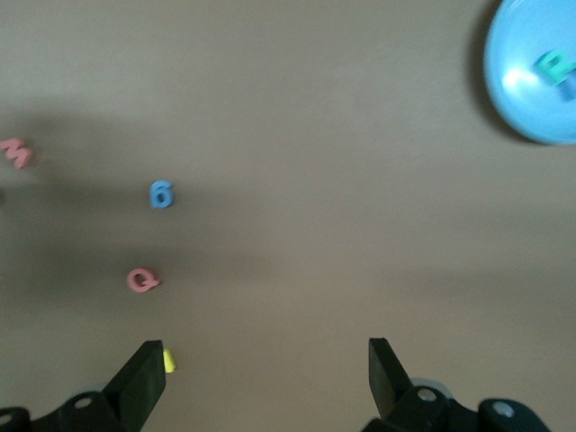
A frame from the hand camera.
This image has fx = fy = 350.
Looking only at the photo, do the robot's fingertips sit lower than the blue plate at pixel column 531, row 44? yes
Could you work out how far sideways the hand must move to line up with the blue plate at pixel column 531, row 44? 27.8 cm right
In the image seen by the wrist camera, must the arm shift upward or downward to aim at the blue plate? up
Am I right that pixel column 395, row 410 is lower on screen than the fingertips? yes
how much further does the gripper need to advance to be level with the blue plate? about 24.0 cm
